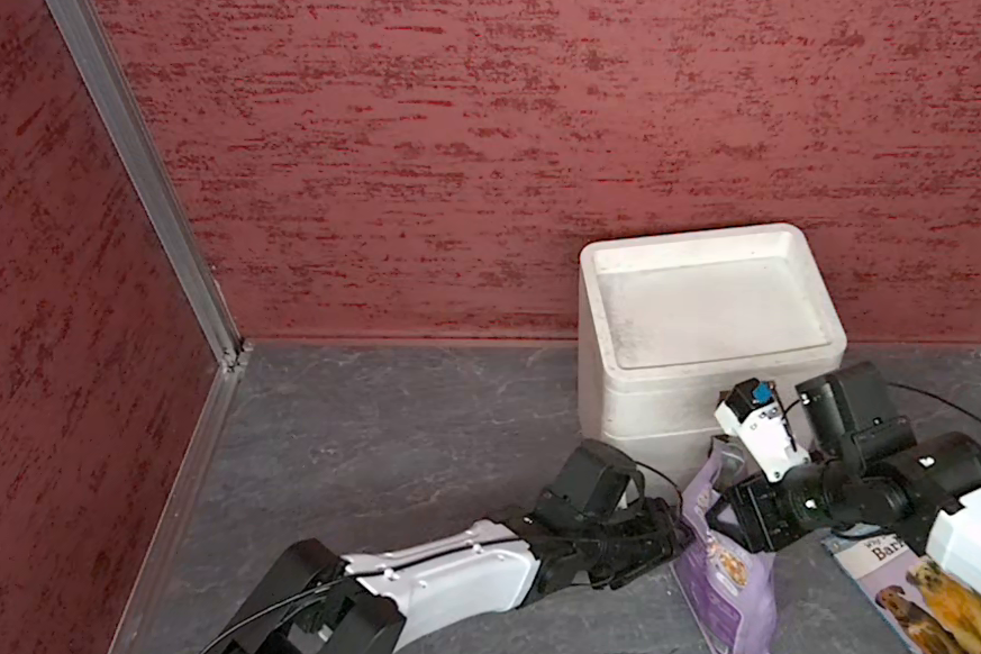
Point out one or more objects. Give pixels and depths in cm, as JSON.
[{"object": "purple oats bag", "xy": [726, 586], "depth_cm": 82.7}, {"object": "dog picture book", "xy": [919, 593], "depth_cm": 96.8}, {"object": "white foam box stack", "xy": [666, 324], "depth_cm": 93.4}]
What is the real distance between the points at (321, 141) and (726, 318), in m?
0.54
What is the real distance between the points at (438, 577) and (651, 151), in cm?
64.8
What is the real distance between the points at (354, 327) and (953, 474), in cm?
94.0
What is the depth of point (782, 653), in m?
0.93
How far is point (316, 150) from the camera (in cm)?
101.4
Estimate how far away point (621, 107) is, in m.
0.96
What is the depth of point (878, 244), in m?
1.12
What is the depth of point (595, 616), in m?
0.96
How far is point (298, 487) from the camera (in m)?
1.07
